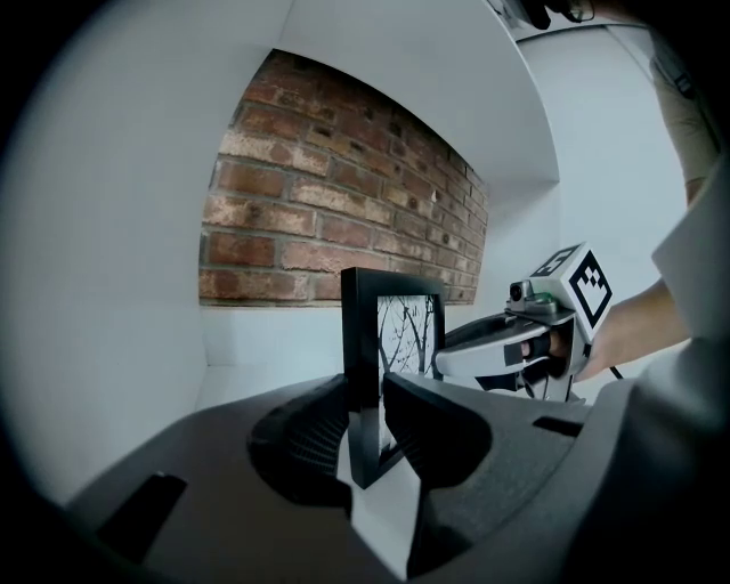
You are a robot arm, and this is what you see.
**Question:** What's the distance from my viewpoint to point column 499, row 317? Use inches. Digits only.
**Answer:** 6.7

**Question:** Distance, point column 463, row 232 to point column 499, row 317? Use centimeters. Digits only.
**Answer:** 52.5

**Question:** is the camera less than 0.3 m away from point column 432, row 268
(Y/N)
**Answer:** N

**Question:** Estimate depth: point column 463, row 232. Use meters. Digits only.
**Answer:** 0.581

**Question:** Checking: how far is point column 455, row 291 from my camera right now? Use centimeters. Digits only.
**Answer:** 62.6

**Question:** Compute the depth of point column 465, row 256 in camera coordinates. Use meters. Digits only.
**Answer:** 0.621

